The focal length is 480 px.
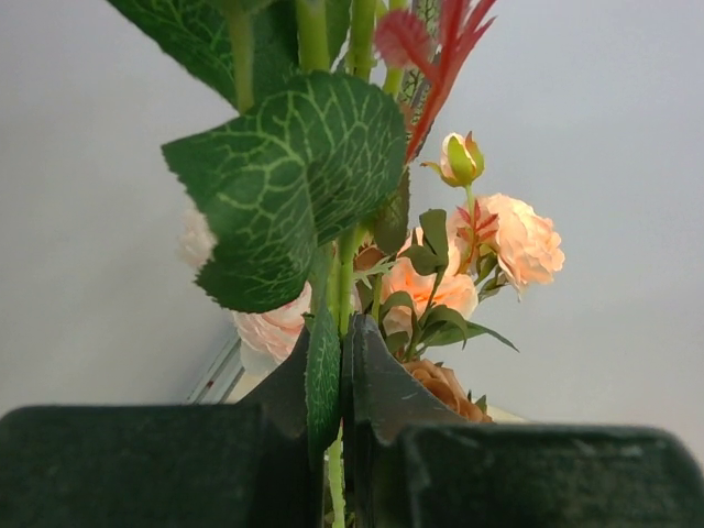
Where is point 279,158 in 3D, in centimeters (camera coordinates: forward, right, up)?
(6.7, -1.0, 1.5)

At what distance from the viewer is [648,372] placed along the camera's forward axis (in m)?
0.681

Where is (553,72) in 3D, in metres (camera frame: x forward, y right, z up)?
(0.529, 0.224, 0.214)

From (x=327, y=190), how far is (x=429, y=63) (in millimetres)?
38

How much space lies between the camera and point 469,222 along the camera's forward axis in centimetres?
29.3

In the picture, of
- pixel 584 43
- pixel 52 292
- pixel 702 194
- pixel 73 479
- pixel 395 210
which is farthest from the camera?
pixel 702 194

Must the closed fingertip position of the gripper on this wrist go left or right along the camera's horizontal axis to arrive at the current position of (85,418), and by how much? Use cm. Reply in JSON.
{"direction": "left", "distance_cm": 1.7}

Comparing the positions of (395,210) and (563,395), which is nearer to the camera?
(395,210)

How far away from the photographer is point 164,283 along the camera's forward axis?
0.533 m

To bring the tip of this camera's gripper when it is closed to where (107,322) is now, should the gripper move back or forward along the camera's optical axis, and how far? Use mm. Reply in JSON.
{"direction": "forward", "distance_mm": 306}

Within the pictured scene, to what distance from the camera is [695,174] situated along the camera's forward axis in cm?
53.9

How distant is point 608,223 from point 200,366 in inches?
23.12

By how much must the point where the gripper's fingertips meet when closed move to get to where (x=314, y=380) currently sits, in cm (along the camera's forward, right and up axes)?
(-5.7, -0.5, -0.3)

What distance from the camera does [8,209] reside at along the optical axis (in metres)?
0.319

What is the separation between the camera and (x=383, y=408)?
0.076 metres

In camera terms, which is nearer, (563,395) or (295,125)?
(295,125)

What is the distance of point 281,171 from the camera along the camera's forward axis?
0.219ft

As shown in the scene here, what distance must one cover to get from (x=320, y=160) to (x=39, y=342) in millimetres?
404

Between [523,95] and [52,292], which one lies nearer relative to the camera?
[52,292]

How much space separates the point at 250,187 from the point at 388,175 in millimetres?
35

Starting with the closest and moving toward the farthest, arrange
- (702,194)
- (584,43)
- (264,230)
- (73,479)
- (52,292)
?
(73,479) → (264,230) → (52,292) → (584,43) → (702,194)

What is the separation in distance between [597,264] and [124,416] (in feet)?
2.227

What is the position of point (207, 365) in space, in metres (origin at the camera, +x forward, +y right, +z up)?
(0.716, -0.220, -0.154)

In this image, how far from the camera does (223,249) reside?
0.065 metres

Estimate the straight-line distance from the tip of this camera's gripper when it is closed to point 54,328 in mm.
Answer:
347

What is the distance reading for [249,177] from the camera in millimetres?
64

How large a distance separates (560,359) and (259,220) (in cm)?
73.7
